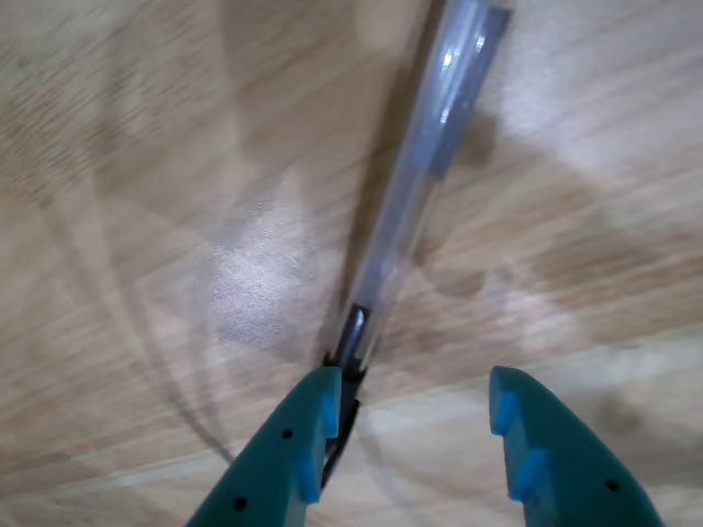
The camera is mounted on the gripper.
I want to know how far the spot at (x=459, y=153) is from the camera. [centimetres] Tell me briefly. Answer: The spot at (x=459, y=153) has a depth from the camera of 13.7 centimetres.
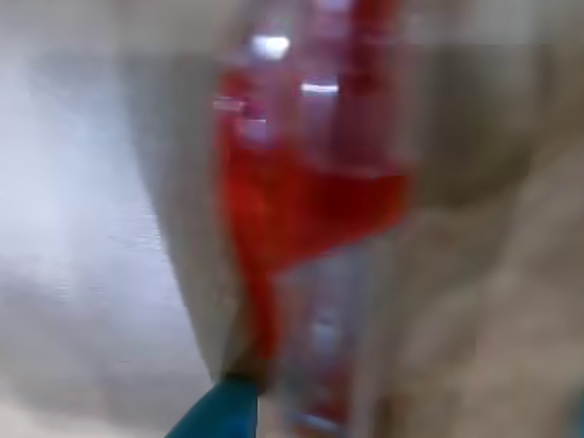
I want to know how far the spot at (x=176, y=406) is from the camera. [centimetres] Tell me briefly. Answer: The spot at (x=176, y=406) has a depth from the camera of 14.1 centimetres.
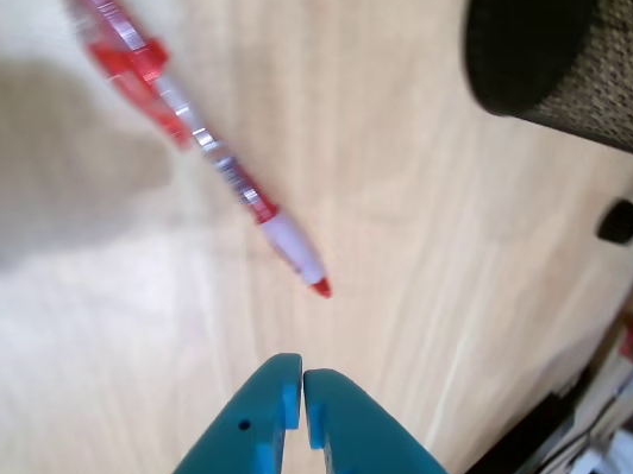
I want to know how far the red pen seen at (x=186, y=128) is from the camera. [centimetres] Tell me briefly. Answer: The red pen seen at (x=186, y=128) has a depth from the camera of 16.1 centimetres.
